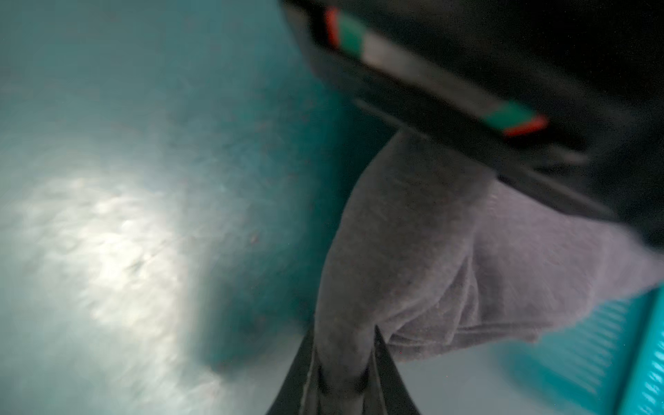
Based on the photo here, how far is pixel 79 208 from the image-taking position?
0.074 meters

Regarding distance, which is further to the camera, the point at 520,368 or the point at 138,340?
the point at 520,368

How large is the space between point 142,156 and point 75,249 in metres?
0.034

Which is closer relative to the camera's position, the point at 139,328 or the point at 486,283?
the point at 139,328

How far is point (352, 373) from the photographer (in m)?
0.073

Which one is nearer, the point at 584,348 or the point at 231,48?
the point at 231,48

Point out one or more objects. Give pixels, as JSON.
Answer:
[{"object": "pants", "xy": [413, 233]}]

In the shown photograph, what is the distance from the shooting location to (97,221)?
7.6 cm

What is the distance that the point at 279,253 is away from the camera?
0.100 m

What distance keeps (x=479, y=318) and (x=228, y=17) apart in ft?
0.578

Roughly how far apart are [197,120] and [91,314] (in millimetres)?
71

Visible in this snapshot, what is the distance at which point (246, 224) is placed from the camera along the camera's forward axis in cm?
9.4

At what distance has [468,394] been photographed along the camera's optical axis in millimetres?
154

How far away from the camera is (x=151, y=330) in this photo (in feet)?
0.277

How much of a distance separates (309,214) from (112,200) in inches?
2.69

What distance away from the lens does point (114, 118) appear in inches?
2.95

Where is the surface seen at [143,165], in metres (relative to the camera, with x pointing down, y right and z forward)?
(-0.013, -0.065, 0.079)

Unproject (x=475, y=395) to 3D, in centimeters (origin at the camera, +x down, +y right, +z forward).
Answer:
(12.0, 9.6, 15.7)
